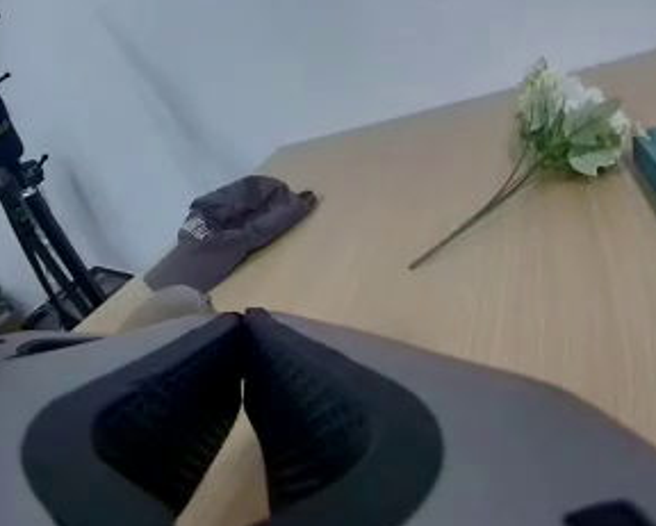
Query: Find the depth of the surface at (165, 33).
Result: It's about 937 mm away.
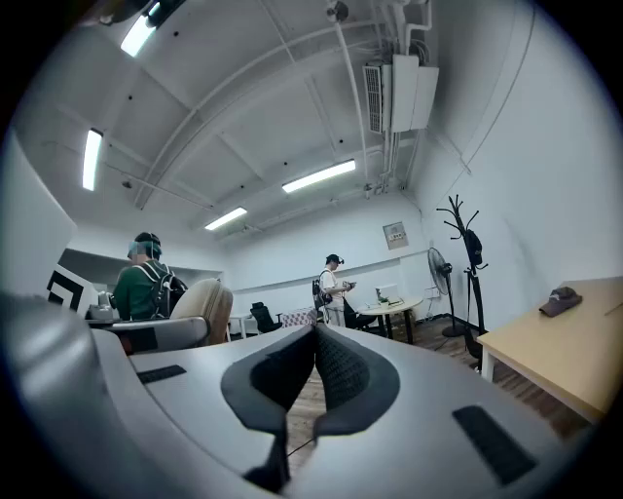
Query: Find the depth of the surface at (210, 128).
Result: It's about 1669 mm away.
